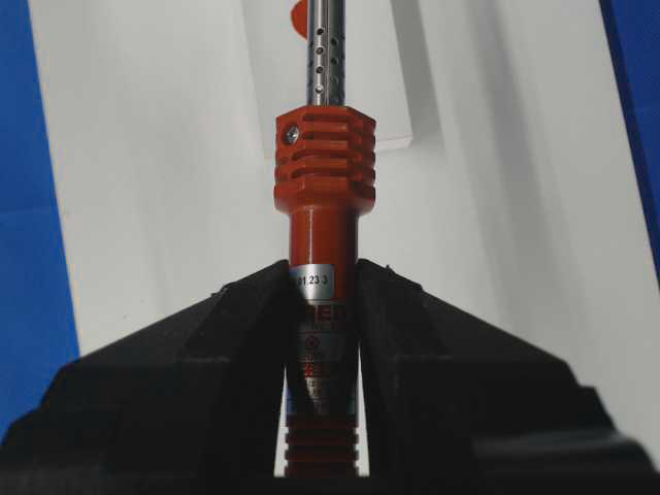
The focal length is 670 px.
**Which has the larger depth value, the spot at pixel (522, 147) or the soldering iron @ (312, 278)?**
The spot at pixel (522, 147).

**Order the spot at pixel (388, 31) and the spot at pixel (307, 140) by distance to the camera: which is closest?**
The spot at pixel (307, 140).

**Is the spot at pixel (96, 144) out past 41 centimetres from the camera? Yes or no?**
No.

**The spot at pixel (245, 188) and the spot at pixel (333, 256): which of them is farther from the lens?**
The spot at pixel (245, 188).

**Let me know the depth of the spot at pixel (331, 257). No need to be exact. Say it as you would aloud.**
Fifteen centimetres.

**Distance between the spot at pixel (245, 188) and the spot at pixel (522, 147) please
No need to be exact. Say it as you would aloud.**
Eleven centimetres.

**Between the soldering iron @ (312, 278) and the spot at pixel (388, 31), how far is it? No need to be exact. Say it as you would aloud.**
Fourteen centimetres.

